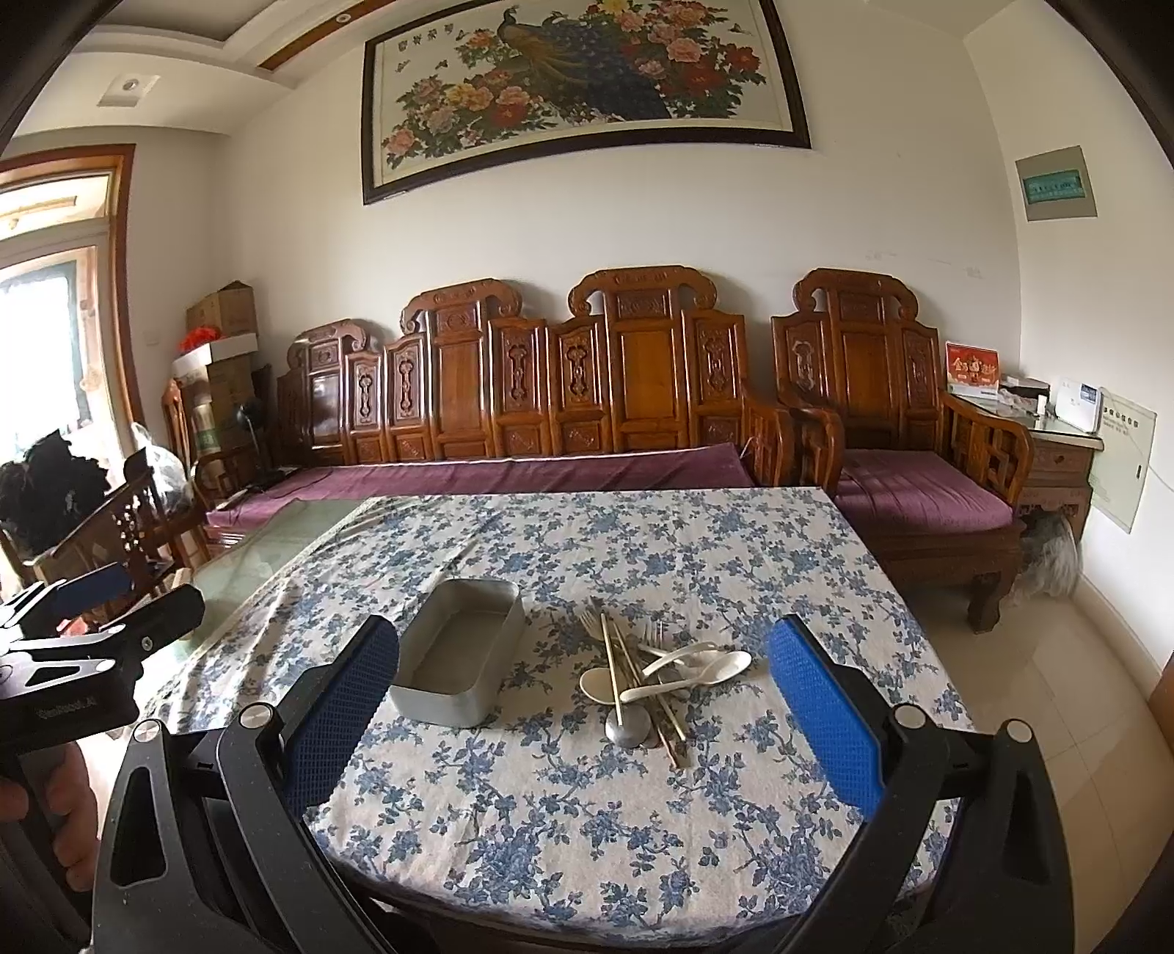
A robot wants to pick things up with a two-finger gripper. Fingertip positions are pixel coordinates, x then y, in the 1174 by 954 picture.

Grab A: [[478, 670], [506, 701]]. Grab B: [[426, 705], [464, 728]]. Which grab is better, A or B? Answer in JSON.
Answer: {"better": "A", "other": "finger_hits_object"}

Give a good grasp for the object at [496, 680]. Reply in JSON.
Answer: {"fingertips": [[468, 682], [508, 702]]}

